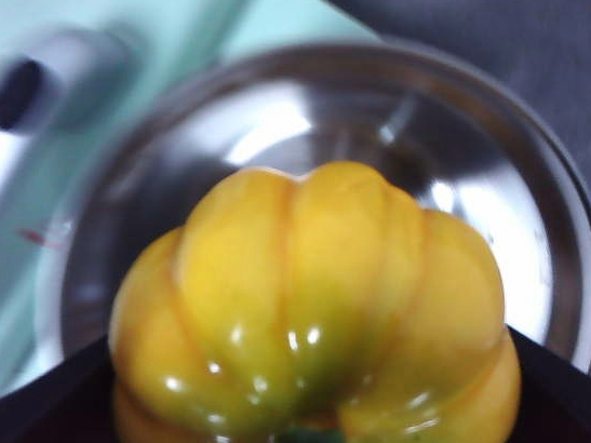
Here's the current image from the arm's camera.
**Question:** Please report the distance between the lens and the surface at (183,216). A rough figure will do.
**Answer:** roughly 17 cm

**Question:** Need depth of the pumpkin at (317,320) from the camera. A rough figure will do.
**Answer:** roughly 7 cm

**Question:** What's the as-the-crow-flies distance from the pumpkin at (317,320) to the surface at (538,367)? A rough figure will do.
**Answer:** roughly 5 cm

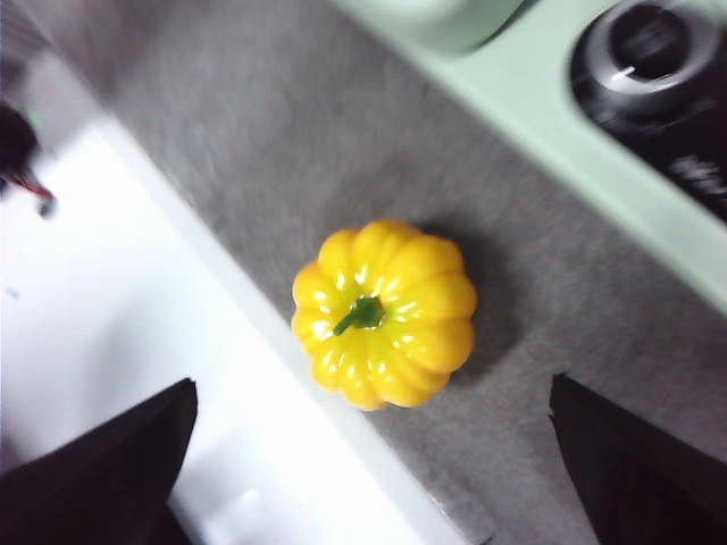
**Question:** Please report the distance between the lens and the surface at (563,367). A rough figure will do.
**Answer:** roughly 22 cm

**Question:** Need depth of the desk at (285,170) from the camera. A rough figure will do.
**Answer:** roughly 29 cm

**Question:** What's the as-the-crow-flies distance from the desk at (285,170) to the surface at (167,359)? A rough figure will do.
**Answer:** roughly 13 cm

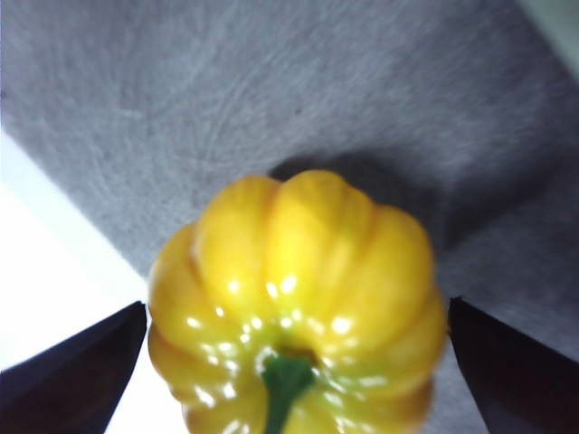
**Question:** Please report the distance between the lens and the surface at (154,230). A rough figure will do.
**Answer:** roughly 15 cm

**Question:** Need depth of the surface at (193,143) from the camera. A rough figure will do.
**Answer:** roughly 14 cm

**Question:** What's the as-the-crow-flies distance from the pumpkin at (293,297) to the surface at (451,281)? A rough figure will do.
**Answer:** roughly 7 cm

